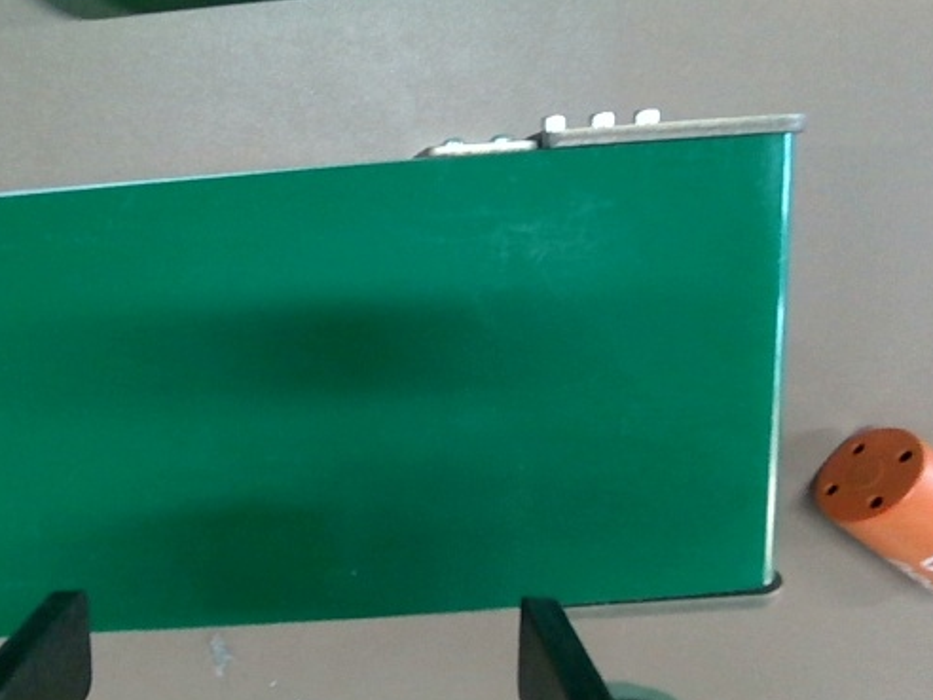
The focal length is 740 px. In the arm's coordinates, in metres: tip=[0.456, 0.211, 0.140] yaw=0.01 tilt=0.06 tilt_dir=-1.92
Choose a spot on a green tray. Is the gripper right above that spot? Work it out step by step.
Green tray: at (423, 384)
Spot straight below the gripper: (328, 491)
Gap right in the image ≈ 0.031 m
Gap up in the image ≈ 0.036 m
Image right, in the arm's axes = (cos(yaw), sin(yaw)) = (cos(0.01), sin(0.01)) = (1.000, 0.010)
Image up, in the arm's axes = (-sin(yaw), cos(yaw)) = (-0.010, 1.000)
Move = gap right × image right + gap up × image up = 0.031 × (1.000, 0.010) + 0.036 × (-0.010, 1.000) = (0.031, 0.036) m
New position = tip + move = (0.456, 0.211) + (0.031, 0.036) = (0.487, 0.247) m
Distance to move = √(0.031² + 0.036²) = 0.048 m
Lined up (within 0.02 m)? 0.048 ≥ 0.02, so no
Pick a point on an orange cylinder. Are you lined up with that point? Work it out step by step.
Orange cylinder: at (892, 492)
Spot straight below the gripper: (328, 491)
Gap right in the image ≈ 0.211 m
Gap up in the image ≈ -0.017 m
Image right, in the arm's axes = (cos(yaw), sin(yaw)) = (cos(0.01), sin(0.01)) = (1.000, 0.010)
Image up, in the arm's axes = (-sin(yaw), cos(yaw)) = (-0.010, 1.000)
Move = gap right × image right + gap up × image up = 0.211 × (1.000, 0.010) + (-0.017) × (-0.010, 1.000) = (0.211, -0.015) m
New position = tip + move = (0.456, 0.211) + (0.211, -0.015) = (0.667, 0.196) m
Distance to move = √(0.211² + (-0.015)²) = 0.212 m
Lined up (within 0.02 m)? 0.212 ≥ 0.02, so no
